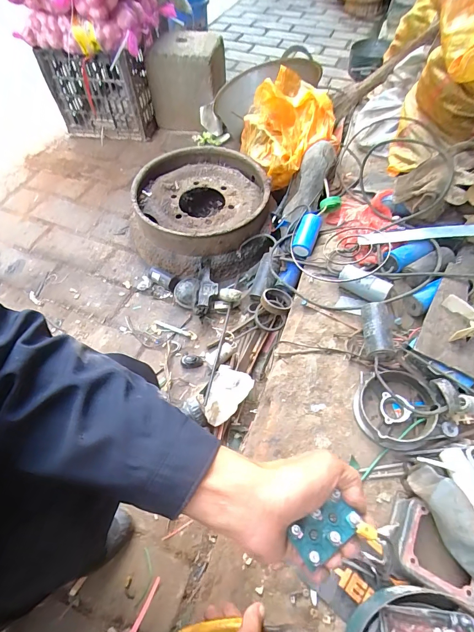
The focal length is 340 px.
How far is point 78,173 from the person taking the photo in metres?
1.34

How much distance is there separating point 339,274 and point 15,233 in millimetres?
1161

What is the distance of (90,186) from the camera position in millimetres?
1341

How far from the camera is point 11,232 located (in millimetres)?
1240

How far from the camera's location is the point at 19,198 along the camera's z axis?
1.29 m

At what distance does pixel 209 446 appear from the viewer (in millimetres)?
272

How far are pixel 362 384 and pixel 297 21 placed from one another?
2.53 meters

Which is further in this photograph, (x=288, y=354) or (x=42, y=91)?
(x=42, y=91)

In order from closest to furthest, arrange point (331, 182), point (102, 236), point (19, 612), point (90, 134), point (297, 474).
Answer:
point (297, 474)
point (19, 612)
point (331, 182)
point (102, 236)
point (90, 134)

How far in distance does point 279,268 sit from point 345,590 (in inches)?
26.71

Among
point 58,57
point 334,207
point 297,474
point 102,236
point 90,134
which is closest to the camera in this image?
point 297,474

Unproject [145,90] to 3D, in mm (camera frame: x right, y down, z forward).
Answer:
(-417, -1024, 1540)

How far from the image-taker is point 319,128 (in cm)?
102.2

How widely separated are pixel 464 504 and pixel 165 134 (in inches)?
65.35

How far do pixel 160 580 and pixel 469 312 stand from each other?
728mm

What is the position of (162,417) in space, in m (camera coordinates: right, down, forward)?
(-0.062, 0.085, 0.285)

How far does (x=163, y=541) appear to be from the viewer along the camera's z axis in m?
0.64

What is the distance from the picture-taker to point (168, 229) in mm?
910

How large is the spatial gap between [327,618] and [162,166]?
3.885ft

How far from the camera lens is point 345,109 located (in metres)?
1.23

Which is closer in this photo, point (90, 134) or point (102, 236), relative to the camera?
point (102, 236)

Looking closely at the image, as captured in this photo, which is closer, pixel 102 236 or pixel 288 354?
pixel 288 354

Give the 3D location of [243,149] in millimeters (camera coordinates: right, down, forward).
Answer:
(21, -564, 1146)
